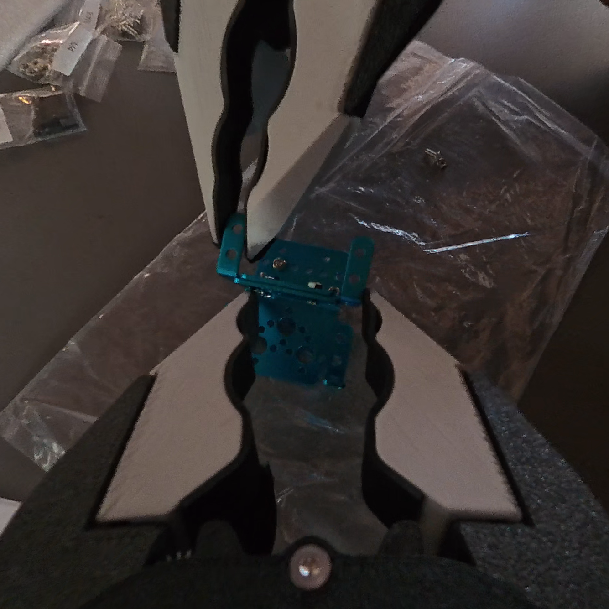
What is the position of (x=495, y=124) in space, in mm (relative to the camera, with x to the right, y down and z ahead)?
(115, -105, 223)

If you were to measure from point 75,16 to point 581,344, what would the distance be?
34.7 cm

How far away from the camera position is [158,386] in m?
0.088

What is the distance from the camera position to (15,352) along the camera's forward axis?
16.4 cm

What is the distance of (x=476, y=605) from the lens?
0.145ft

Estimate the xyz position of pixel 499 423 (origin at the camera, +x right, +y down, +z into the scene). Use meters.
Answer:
(0.042, 0.026, 0.076)

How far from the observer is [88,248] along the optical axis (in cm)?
18.5

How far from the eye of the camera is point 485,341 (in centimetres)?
16.9

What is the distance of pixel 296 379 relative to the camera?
6.04 inches

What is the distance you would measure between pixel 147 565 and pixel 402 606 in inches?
1.47

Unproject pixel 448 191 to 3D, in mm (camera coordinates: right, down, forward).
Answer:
(80, -60, 203)

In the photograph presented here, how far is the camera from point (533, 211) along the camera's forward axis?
0.199 meters

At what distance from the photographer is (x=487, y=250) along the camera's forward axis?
18.9cm

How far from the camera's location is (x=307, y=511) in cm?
14.0

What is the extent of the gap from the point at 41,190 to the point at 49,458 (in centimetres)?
13.4
